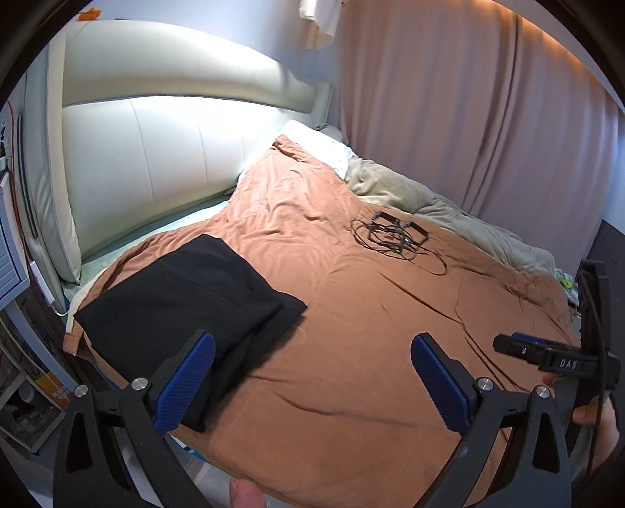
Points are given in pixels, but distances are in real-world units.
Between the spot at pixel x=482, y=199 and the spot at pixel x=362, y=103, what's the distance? 108.5 cm
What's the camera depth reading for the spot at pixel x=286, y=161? 91.7 cm
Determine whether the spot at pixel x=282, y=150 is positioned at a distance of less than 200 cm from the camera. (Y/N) Y
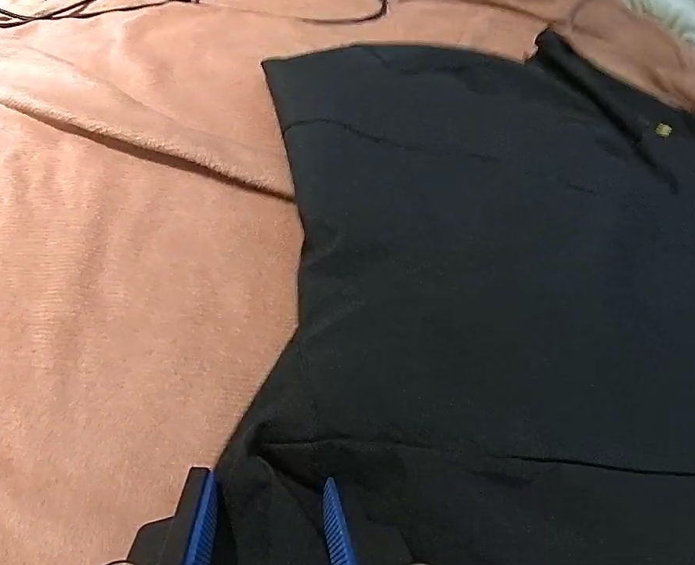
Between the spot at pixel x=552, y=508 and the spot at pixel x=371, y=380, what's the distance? 6.6 cm
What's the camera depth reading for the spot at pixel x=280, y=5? 33.3 cm
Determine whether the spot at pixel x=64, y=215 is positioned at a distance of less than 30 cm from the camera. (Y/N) Y
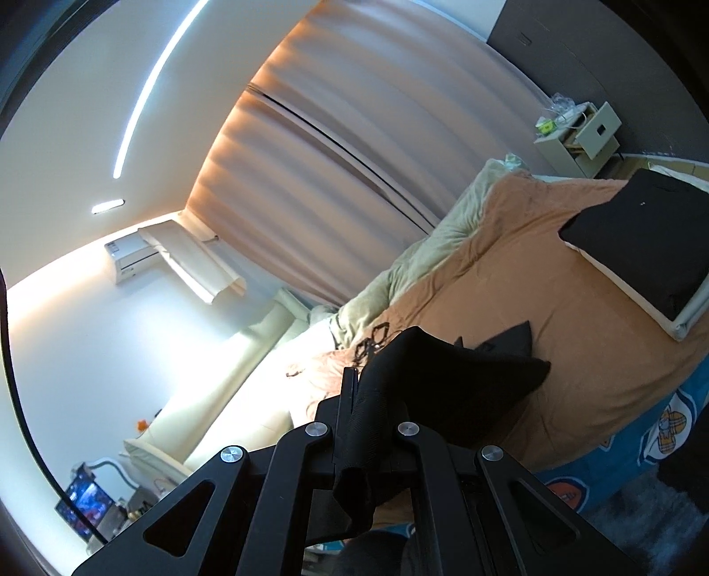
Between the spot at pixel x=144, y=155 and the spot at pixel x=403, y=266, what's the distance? 182.5 cm
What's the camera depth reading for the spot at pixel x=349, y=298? 221.9 cm
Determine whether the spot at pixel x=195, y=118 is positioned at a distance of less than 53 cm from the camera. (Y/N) N
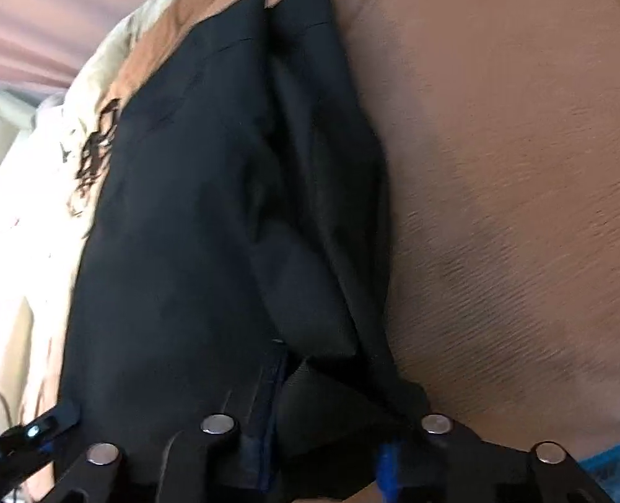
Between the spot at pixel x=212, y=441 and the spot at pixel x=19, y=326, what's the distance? 143.0 cm
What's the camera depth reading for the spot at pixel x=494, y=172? 12.4 cm
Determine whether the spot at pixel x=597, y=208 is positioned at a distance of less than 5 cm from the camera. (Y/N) N
